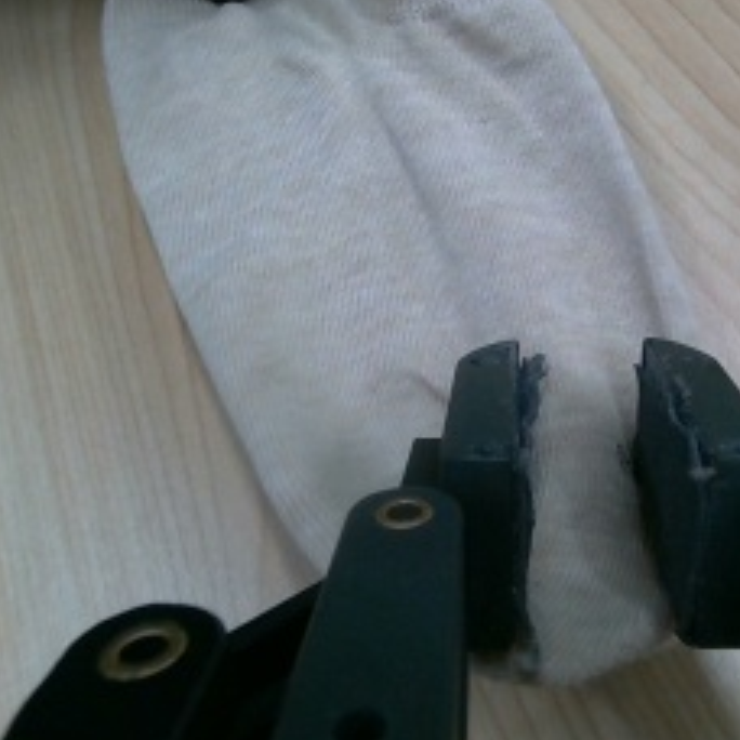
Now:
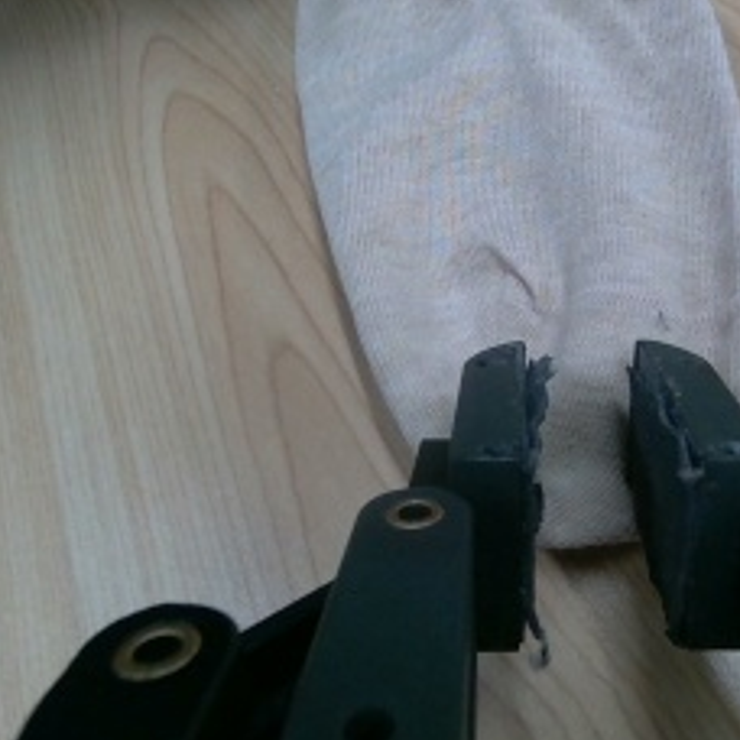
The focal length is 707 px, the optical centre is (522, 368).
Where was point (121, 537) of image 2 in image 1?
[27, 385]
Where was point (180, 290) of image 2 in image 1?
[88, 169]
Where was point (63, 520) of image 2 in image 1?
out of view
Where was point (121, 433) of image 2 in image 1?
[29, 296]
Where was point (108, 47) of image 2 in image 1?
out of view
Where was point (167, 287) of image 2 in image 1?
[76, 166]
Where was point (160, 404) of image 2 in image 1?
[67, 270]
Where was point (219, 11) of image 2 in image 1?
out of view
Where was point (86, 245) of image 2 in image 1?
out of view
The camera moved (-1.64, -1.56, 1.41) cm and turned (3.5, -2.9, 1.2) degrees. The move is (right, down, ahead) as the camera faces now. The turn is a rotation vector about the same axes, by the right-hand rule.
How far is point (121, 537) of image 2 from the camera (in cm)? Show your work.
Same point in image 1: (27, 385)
Lens distortion: small
Without the rotation = (27, 385) rotated by (-3.5, 2.9, -1.2) degrees = (78, 437)
Parallax in y = 437 - 537 = -100 px
Pixels from centre = 437 - 368 = 69 px
Depth = (focal length · move down - pixels from centre · move ahead) / parallax = (707 · (-1.56) - 69 · 1.41) / (-100) = (-1102.92 - 97.29) / (-100) = -1200.21 / (-100) = 12.0 cm
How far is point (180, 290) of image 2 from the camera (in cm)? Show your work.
Same point in image 1: (88, 169)
Lens distortion: small
Without the rotation = (88, 169) rotated by (-3.5, 2.9, -1.2) degrees = (138, 228)
Parallax in y = 228 - 290 = -62 px
Pixels from centre = 228 - 368 = -140 px
Depth = (focal length · move down - pixels from centre · move ahead) / parallax = (707 · (-1.56) - (-140) · 1.41) / (-62) = (-1102.92 - (-197.4)) / (-62) = -905.52 / (-62) = 14.6 cm
